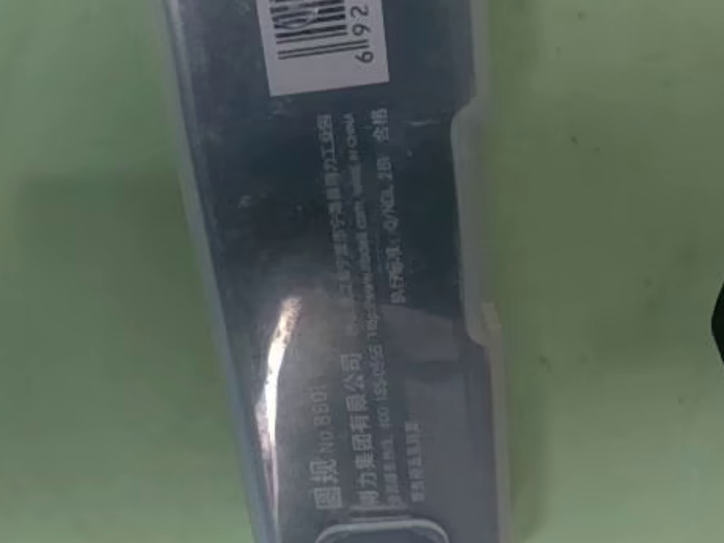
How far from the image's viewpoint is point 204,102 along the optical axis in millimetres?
113

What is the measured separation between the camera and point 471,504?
0.138 m

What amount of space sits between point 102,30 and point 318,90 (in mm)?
30

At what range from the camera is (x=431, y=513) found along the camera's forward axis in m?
0.139

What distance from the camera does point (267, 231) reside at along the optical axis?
12.0 cm

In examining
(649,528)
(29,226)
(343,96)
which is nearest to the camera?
(343,96)

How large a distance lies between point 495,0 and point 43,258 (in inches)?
2.64

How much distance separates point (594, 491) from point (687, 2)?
0.071 metres

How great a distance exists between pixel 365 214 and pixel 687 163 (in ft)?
0.139

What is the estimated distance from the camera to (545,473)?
154 millimetres

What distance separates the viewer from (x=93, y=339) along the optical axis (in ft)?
0.468

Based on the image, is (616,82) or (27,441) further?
(27,441)

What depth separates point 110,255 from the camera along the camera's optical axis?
13.7cm

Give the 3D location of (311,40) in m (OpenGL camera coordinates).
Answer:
(-0.006, 0.024, -0.110)

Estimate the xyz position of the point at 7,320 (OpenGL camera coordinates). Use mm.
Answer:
(-51, -7, -141)

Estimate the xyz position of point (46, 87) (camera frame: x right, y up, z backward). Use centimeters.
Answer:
(-4.0, 2.3, -12.6)

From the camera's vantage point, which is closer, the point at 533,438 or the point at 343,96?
the point at 343,96

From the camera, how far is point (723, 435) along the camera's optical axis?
0.496ft

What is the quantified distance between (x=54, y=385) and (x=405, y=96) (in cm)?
7.0

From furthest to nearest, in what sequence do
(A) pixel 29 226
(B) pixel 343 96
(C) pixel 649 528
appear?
1. (C) pixel 649 528
2. (A) pixel 29 226
3. (B) pixel 343 96

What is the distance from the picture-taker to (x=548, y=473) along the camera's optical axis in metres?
0.154
